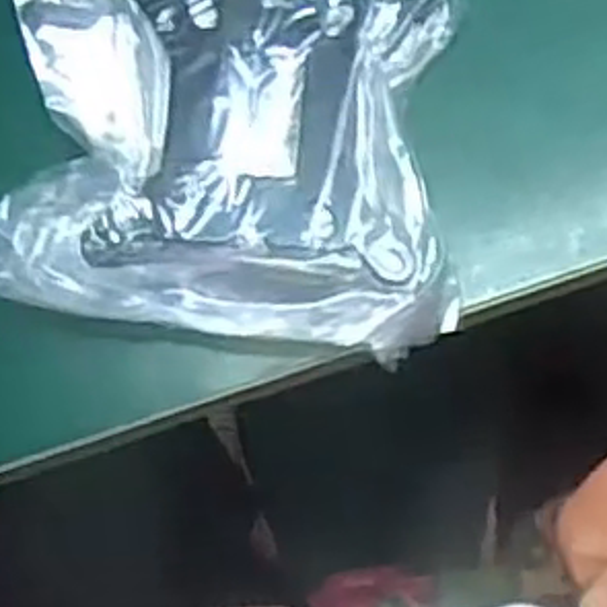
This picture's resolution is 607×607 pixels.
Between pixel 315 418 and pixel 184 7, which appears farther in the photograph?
pixel 315 418

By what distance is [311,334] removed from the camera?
12.50 inches

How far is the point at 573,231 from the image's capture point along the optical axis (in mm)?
327

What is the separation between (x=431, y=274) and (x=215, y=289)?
58 mm

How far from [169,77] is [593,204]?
4.76 inches

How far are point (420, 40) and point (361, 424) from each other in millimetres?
483

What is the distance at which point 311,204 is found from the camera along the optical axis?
32.6 cm

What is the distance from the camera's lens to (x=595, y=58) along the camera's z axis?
344mm

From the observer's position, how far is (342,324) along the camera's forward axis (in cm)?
31.8

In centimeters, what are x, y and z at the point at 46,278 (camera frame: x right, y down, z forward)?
(-6.7, -0.6, 32.6)

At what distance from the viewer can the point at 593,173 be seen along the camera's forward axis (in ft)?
1.092

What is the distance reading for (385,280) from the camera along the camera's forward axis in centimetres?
31.9

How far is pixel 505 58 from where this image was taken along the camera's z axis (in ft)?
1.132

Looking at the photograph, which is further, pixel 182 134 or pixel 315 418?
pixel 315 418

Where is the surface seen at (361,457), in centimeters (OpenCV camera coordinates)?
(3.8, 10.1, 79.5)

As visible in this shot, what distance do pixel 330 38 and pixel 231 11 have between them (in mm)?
29

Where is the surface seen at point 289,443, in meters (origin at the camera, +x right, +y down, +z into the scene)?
(-0.009, 0.090, 0.785)

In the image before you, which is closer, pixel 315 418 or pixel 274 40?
pixel 274 40

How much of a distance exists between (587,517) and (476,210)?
9.2 cm

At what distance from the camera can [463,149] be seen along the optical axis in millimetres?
336

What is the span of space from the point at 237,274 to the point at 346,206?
3.4 centimetres
